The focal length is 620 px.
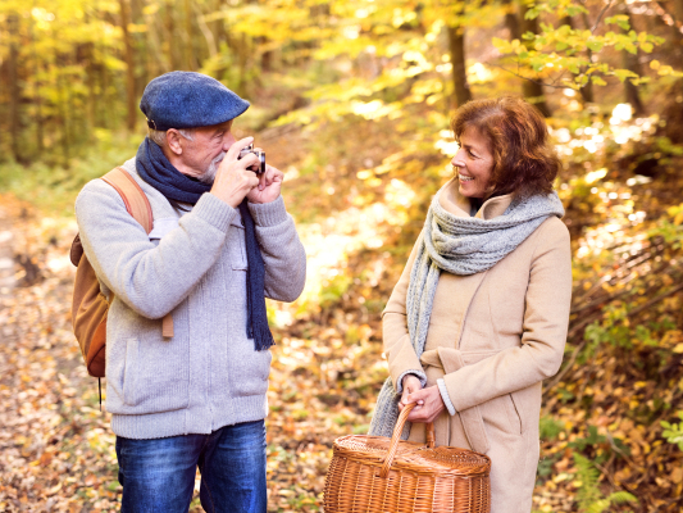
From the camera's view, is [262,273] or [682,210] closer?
[262,273]

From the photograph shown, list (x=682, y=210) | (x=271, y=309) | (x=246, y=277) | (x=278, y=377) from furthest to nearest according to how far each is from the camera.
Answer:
(x=271, y=309) > (x=278, y=377) > (x=682, y=210) > (x=246, y=277)

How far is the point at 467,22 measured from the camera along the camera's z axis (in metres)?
7.11

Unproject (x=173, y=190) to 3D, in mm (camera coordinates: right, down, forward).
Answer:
(-582, -229, 2166)

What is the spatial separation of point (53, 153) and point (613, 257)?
2594 cm

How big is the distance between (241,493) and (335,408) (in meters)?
3.45

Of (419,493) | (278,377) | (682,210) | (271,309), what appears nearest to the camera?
(419,493)

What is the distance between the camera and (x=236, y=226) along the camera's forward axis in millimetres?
2276

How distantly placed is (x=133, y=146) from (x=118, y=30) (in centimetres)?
552

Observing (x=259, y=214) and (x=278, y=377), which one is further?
(x=278, y=377)

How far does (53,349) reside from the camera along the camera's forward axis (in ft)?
22.5

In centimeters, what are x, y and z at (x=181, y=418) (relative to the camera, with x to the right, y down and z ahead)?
(-53, 54, 208)

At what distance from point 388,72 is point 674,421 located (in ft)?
17.1

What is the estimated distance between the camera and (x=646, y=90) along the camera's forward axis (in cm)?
1156

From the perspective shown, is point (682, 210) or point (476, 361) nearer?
point (476, 361)

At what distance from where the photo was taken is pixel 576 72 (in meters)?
3.53

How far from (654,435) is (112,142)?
69.8 ft

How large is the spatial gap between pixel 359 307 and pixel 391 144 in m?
6.33

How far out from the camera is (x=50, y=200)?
18078mm

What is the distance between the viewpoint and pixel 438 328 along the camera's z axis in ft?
7.95

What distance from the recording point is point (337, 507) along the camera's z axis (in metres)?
2.06

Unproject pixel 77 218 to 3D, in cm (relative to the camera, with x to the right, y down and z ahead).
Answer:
(-90, -13, 213)

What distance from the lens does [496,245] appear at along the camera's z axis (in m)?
2.28
